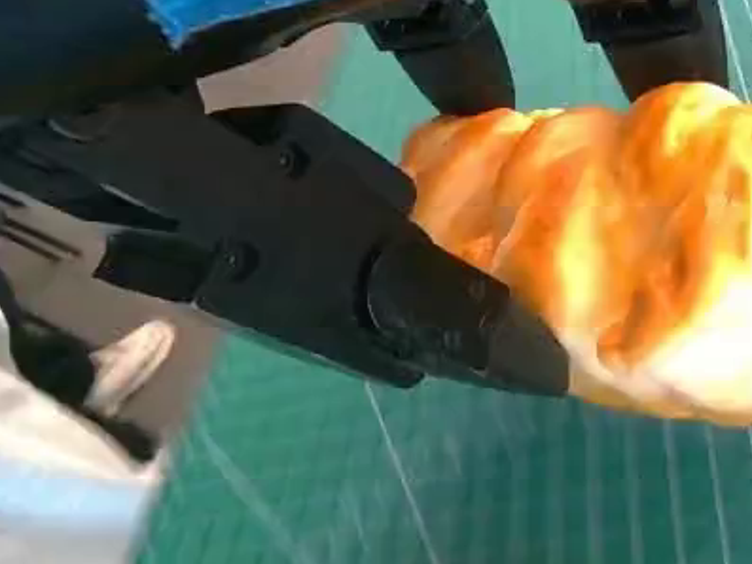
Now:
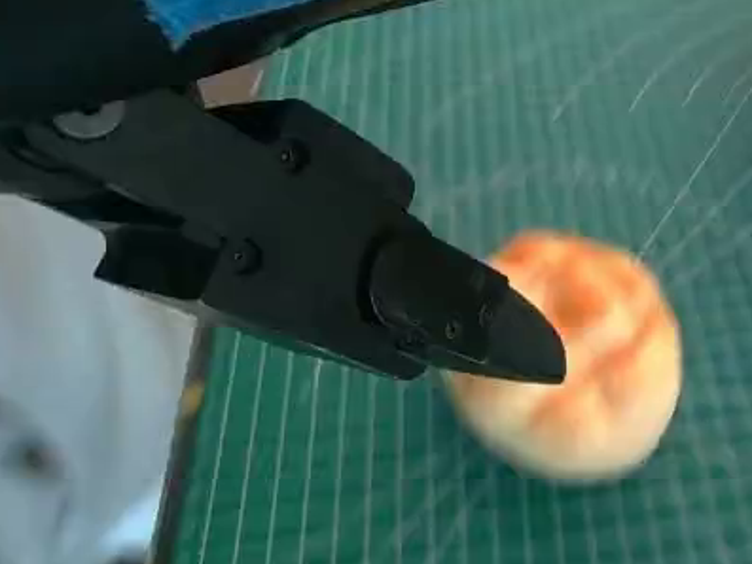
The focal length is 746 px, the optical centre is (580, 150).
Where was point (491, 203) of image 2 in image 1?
[496, 441]
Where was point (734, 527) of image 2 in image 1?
out of view
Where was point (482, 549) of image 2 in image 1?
out of view
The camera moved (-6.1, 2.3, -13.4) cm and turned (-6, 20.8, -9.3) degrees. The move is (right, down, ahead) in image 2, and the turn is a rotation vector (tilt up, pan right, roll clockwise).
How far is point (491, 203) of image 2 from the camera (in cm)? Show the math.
Same point in image 1: (496, 441)
Lens distortion: small
Corrected for the turn = (496, 441) rotated by (6, -20.8, 9.3) degrees = (159, 342)
Parallax in x = 159 − 491 = -332 px
Pixels from centre = 159 − 580 = -421 px
Depth = (focal length × move right − pixels from centre × move ahead) ÷ parallax = (746 × (-6.1) − (-421) × (-13.4)) ÷ (-332) = (-4550.6 − 5641.4) ÷ (-332) = -10192 ÷ (-332) = 30.7 cm
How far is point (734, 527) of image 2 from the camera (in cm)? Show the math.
Same point in image 1: out of view, so can't triangulate
Depth ≈ 22.6 cm
